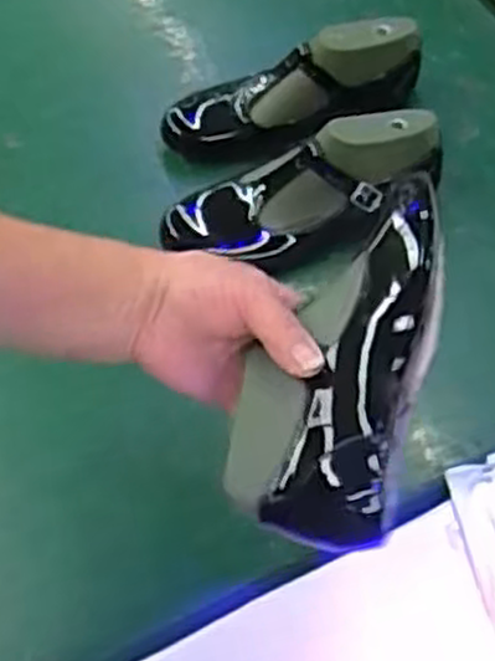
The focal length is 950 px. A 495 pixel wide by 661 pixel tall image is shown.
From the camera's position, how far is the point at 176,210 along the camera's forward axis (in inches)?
31.62

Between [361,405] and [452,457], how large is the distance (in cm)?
23.8

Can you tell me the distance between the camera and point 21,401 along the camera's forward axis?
738 mm

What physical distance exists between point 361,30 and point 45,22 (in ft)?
1.157

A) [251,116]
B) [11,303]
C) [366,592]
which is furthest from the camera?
[251,116]

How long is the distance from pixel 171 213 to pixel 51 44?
275 mm

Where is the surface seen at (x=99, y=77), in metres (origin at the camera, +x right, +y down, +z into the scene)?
(-0.147, -0.250, 0.921)

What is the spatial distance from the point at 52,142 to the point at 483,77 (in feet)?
1.394

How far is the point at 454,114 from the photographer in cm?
89.5

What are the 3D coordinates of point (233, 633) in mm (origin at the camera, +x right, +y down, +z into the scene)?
(-9, 185, 626)

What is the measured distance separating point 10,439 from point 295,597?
245 millimetres

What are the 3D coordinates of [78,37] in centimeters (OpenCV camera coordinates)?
(-17.5, -30.2, 95.5)

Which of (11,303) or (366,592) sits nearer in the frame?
(11,303)

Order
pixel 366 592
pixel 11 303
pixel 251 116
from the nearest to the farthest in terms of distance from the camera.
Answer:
pixel 11 303, pixel 366 592, pixel 251 116

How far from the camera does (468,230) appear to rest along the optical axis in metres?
0.820

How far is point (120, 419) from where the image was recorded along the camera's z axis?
73.9 centimetres

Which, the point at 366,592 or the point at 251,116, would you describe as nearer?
the point at 366,592

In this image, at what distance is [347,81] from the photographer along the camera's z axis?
0.836 meters

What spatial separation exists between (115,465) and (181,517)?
0.063 metres

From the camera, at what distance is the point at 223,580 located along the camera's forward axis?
68.2 centimetres

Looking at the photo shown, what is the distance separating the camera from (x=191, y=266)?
541mm

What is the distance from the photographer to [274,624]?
2.058 ft
